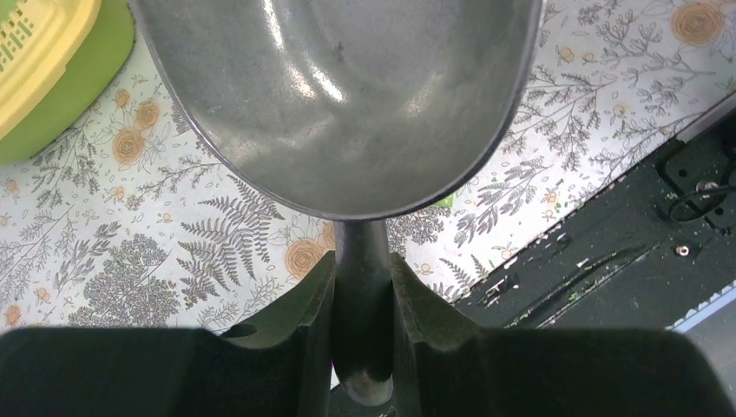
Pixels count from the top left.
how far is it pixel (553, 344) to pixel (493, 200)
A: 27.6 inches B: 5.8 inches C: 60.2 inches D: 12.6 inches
D
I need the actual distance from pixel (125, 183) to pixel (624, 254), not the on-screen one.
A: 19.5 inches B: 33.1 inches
A
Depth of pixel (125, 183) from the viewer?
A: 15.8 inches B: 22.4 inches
A
